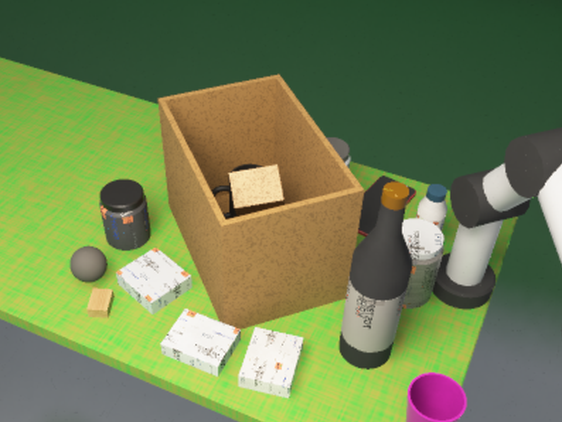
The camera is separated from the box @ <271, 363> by 968 millimetres.
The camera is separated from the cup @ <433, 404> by 927 millimetres.
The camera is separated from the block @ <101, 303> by 1050 millimetres.
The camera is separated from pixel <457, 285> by 1079 millimetres.
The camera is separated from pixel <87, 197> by 1249 millimetres.
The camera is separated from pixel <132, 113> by 1439 millimetres.
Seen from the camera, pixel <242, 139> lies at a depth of 1198 millimetres.
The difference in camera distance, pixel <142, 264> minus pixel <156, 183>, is -187 millimetres.
